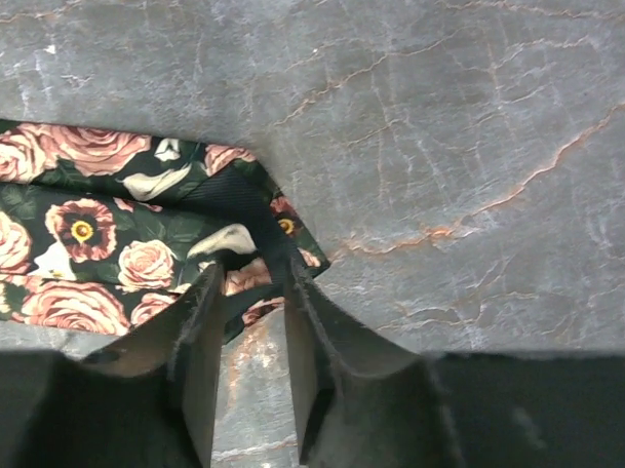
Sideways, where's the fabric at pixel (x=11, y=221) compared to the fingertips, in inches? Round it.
Left 3 inches
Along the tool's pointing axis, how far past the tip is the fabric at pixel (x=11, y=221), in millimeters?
12 millimeters
